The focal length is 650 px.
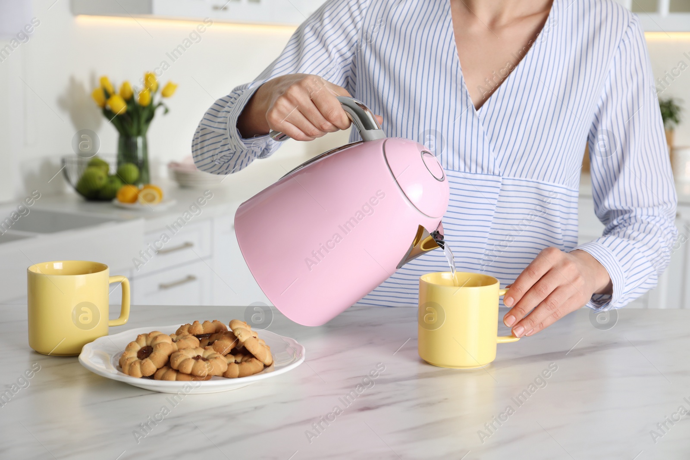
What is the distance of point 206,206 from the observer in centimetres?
212

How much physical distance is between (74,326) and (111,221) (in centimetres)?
119

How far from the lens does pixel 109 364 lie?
2.18ft

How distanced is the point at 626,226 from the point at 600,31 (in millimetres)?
303

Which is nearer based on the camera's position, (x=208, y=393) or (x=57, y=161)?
(x=208, y=393)

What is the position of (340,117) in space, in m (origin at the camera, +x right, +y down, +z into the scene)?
(-0.01, -0.12, 0.69)

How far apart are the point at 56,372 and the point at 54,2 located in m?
1.80

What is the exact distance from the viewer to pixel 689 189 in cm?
254

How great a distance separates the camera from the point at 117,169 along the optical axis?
2.12 metres

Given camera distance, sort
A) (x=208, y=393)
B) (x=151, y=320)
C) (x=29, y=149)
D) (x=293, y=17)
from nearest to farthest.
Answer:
(x=208, y=393) < (x=151, y=320) < (x=29, y=149) < (x=293, y=17)

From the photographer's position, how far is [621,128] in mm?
1026

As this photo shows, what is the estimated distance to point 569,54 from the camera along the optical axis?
101 centimetres

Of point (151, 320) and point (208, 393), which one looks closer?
point (208, 393)

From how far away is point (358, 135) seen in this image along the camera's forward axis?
3.65 ft

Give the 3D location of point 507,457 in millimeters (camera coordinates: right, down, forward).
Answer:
(131, 184, 529)

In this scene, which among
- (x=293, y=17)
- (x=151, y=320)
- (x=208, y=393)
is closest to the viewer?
(x=208, y=393)

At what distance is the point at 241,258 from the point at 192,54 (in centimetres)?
90

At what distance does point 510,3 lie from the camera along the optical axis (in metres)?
1.04

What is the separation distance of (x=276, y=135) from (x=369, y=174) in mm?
181

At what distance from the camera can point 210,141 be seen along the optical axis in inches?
38.7

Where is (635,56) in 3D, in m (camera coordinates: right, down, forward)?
(0.45, -0.27, 1.02)

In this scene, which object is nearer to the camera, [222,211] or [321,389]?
[321,389]

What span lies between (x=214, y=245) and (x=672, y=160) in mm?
1931
